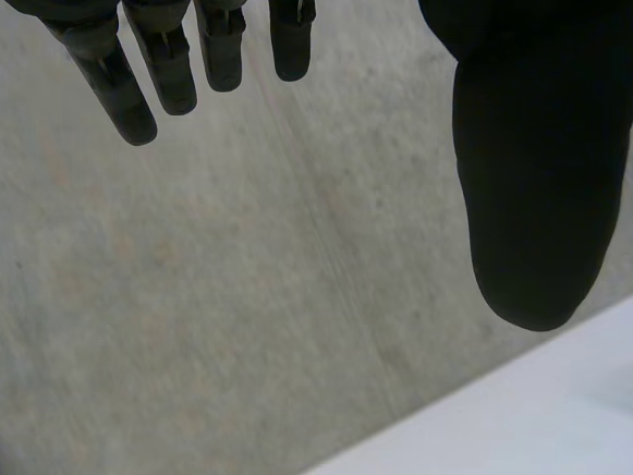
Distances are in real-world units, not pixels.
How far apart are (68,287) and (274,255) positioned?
0.31 m

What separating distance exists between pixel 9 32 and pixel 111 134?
0.20 m

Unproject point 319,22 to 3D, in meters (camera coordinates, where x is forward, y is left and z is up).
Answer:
(0.736, -0.005, 0.371)

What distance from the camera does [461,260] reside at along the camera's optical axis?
0.77 metres

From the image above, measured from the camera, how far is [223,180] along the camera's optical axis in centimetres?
68.0

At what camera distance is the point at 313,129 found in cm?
72.0

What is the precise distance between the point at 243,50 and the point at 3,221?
1.475ft

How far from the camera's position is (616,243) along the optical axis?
2.774ft

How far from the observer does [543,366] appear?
2.343ft

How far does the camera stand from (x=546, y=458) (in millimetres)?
507

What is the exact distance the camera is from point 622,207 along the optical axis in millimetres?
858

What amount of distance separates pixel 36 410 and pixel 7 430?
0.148ft

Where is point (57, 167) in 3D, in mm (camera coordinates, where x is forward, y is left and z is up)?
(624, 386, 105)

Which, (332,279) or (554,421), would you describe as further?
(332,279)

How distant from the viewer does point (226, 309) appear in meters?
0.67

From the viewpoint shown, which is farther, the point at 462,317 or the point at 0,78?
the point at 462,317

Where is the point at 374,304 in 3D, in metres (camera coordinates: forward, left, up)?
(0.724, -0.097, -0.113)

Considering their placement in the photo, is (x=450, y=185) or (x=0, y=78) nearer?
(x=0, y=78)

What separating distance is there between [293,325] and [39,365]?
0.38 m

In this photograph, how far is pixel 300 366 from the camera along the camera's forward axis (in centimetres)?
68.8

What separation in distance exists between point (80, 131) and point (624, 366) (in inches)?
34.37
